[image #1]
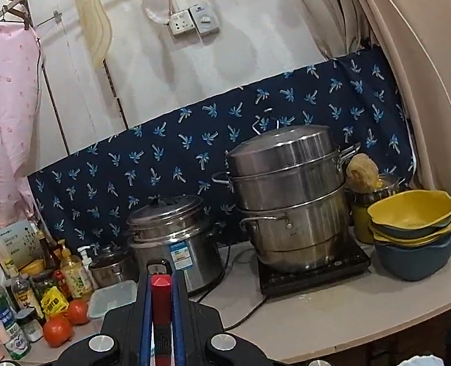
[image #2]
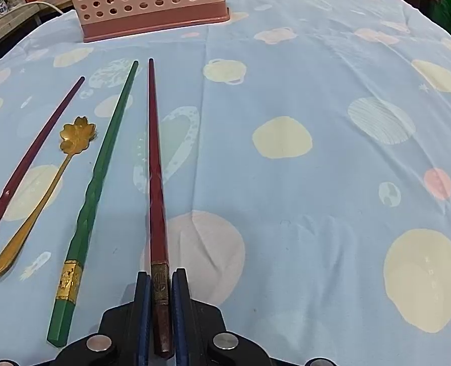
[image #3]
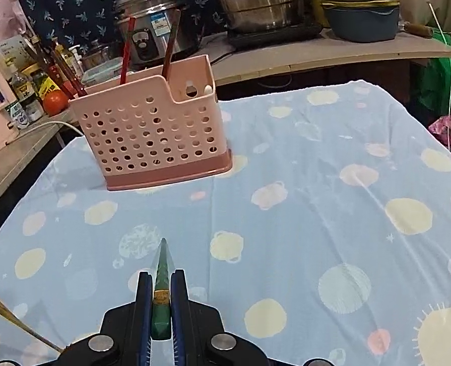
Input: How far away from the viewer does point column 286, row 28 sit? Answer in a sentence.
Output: Point column 286, row 28 sits about 80.6 cm away.
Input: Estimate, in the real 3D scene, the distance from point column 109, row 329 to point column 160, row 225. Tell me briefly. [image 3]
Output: Estimated: 27.3 cm.
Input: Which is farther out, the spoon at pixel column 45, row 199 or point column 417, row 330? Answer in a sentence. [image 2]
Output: The spoon at pixel column 45, row 199 sits farther back.
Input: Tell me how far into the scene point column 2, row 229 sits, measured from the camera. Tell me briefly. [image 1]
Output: 92.3 cm, roughly.
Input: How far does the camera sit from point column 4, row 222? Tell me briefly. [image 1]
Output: 96.7 cm, roughly.
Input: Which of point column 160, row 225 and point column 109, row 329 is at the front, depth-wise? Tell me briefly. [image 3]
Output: Going with point column 109, row 329.
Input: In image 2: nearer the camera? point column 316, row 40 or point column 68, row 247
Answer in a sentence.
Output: Point column 68, row 247 is nearer the lens.
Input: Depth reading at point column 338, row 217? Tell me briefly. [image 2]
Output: Somewhere near 13.8 cm.
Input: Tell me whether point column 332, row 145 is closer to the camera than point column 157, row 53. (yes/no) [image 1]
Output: Yes
